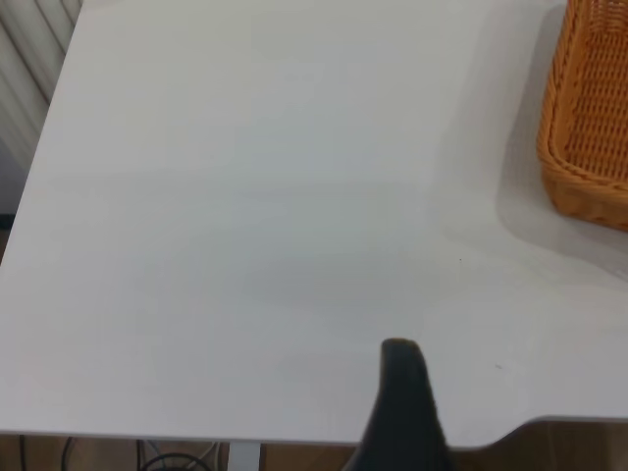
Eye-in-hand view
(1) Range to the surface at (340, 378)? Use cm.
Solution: 49.8cm from the camera.
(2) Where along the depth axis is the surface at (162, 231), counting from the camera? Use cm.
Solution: 57.9cm.
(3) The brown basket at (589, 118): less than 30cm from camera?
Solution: No
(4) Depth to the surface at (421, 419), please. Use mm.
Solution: 94mm, roughly.
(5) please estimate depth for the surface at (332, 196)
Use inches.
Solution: I'd estimate 23.6in.
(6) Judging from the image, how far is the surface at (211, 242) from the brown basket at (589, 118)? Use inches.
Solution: Close to 15.0in.
